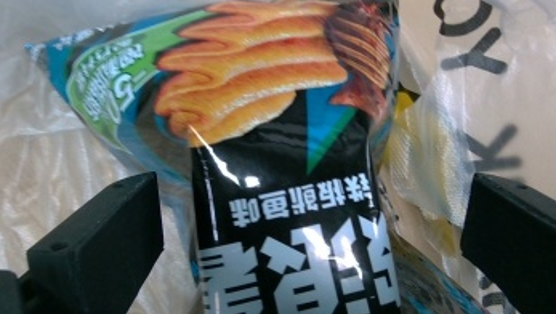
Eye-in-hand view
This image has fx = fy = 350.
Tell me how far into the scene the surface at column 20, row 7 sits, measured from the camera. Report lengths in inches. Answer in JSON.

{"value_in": 5.3}

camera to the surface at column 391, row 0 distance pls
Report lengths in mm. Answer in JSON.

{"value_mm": 146}

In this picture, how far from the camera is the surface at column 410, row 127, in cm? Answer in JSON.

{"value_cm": 17.5}

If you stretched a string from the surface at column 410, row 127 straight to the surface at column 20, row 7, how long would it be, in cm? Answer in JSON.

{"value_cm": 17.6}

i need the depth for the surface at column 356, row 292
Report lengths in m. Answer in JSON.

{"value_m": 0.079}

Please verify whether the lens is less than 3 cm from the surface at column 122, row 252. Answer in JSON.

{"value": false}

